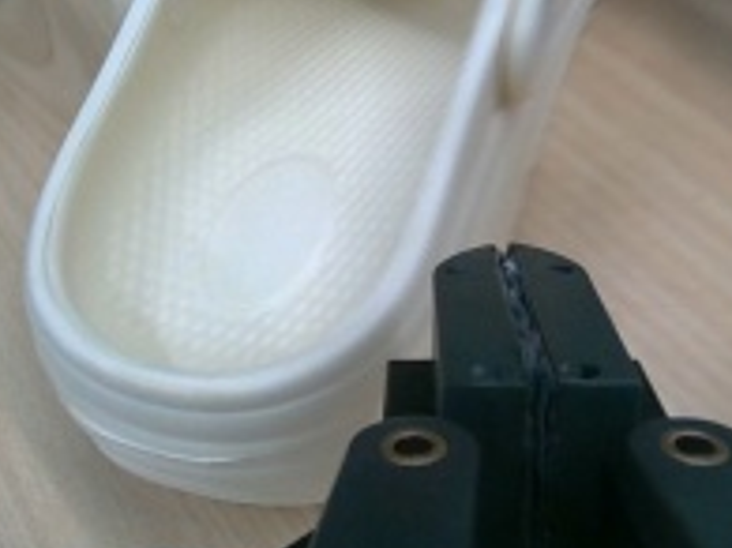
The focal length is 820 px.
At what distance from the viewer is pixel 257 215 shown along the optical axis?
0.669 feet

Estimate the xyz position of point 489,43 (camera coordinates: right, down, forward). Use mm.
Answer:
(25, -46, 159)

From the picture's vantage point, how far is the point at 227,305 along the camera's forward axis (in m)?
0.19

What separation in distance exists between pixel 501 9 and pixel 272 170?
0.08 m

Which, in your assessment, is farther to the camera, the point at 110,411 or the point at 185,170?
the point at 185,170

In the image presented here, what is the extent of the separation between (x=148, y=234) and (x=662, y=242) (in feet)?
0.41

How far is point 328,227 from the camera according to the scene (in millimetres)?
200

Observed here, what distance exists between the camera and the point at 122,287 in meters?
0.19

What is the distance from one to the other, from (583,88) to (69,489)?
166mm

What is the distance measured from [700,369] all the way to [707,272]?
27 millimetres

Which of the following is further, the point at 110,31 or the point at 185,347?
the point at 110,31

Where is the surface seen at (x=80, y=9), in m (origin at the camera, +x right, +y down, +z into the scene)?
(-0.089, -0.083, 0.262)

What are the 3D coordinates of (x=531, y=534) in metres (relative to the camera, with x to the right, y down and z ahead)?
(0.016, 0.025, 0.079)

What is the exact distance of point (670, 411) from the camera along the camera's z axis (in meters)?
0.17

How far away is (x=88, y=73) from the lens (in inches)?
9.68

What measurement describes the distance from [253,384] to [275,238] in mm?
56

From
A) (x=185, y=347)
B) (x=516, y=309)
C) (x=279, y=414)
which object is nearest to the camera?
(x=516, y=309)

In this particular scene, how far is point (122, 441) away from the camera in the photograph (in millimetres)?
170

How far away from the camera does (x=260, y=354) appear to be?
18.2 centimetres

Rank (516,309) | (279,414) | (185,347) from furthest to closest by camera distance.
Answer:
(185,347), (279,414), (516,309)

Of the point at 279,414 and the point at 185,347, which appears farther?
the point at 185,347

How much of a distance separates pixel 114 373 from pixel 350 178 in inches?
3.02

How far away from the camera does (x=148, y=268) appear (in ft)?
0.64
